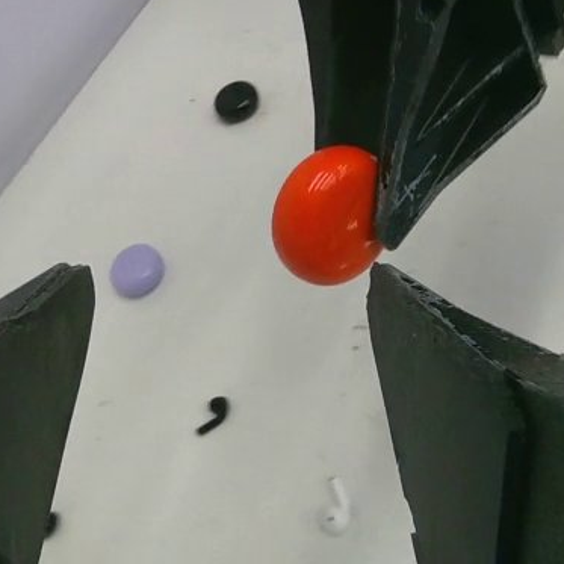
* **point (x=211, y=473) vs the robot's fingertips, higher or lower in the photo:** lower
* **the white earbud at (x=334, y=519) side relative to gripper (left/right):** right
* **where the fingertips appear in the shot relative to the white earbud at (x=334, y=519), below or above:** above
